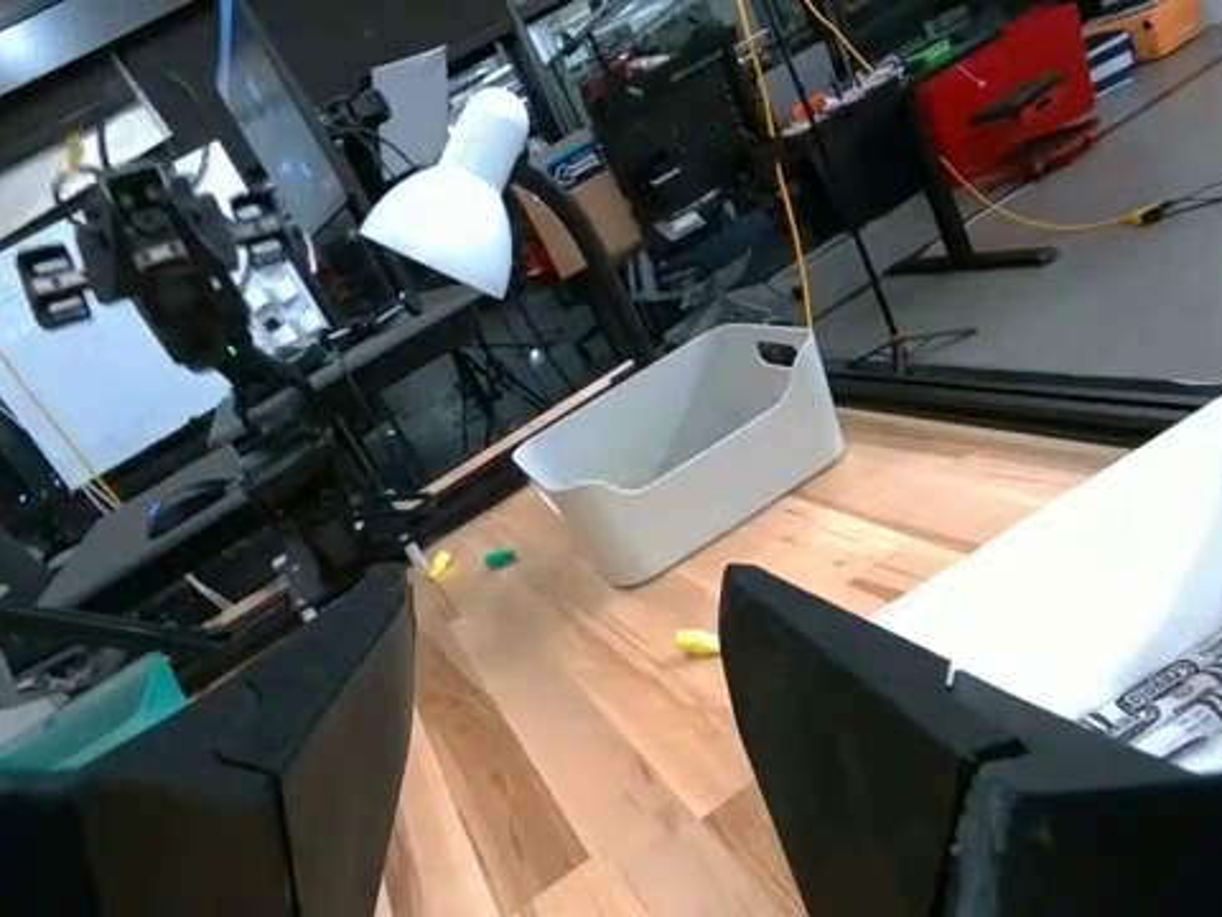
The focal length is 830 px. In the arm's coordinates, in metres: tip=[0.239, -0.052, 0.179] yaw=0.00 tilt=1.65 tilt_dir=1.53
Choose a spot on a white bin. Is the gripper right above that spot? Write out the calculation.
White bin: pixel (686, 492)
Spot straight below the gripper: below the picture
Error right in the picture ≈ 0.039 m
Error up in the picture ≈ 0.372 m
Picture right, in the arm's axes = (cos(yaw), sin(yaw)) = (cos(0.00), sin(0.00)) = (1.000, 0.000)
Picture up, in the arm's axes = (-sin(yaw), cos(yaw)) = (0.000, 1.000)
Move = error right * picture right + error up * picture up = 0.039 * (1.000, 0.000) + 0.372 * (0.000, 1.000) = (0.039, 0.372) m
Goal = tip + move = (0.239, -0.052) + (0.039, 0.372) = (0.278, 0.320) m
Distance to move = sqrt(0.039^2 + 0.372^2) = 0.374 m
Lined up (within 0.02 m)? 0.374 >= 0.02, so no
